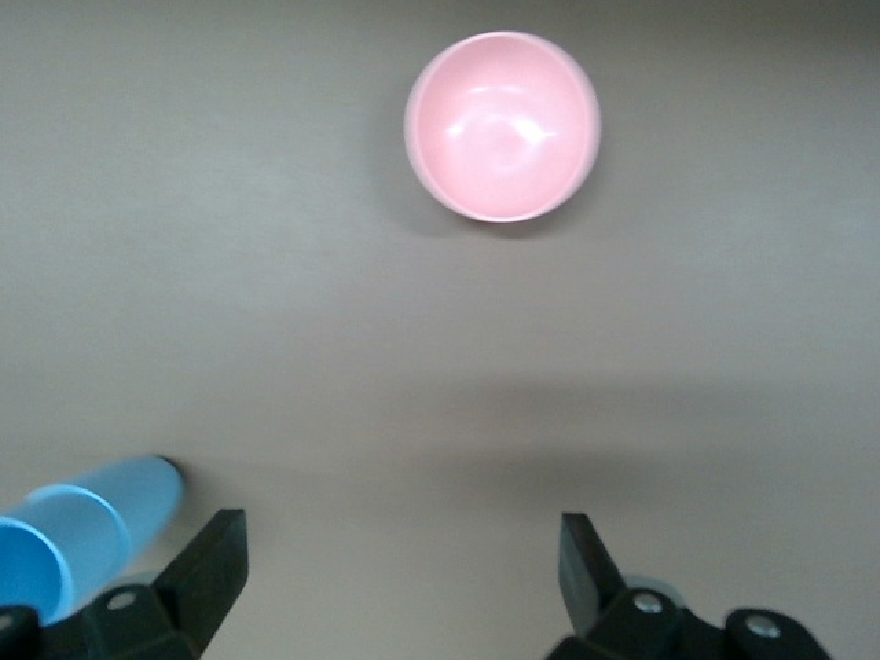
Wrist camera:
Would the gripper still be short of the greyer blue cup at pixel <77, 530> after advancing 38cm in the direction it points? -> no
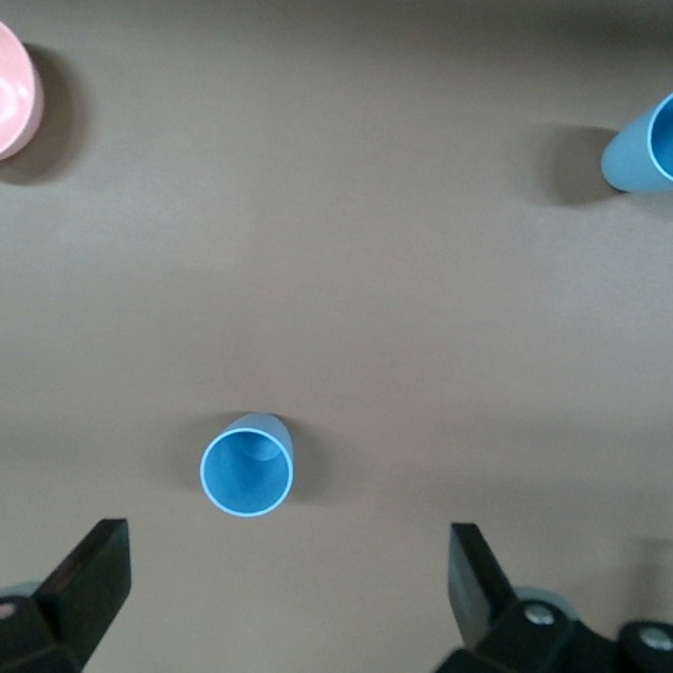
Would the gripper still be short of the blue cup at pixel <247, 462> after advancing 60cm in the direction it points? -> no
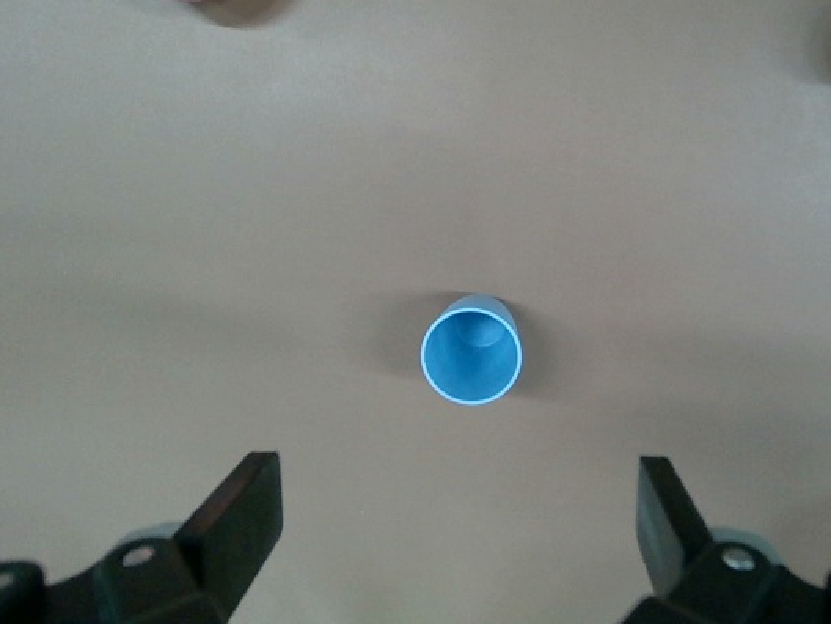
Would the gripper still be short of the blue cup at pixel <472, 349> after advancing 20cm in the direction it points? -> yes
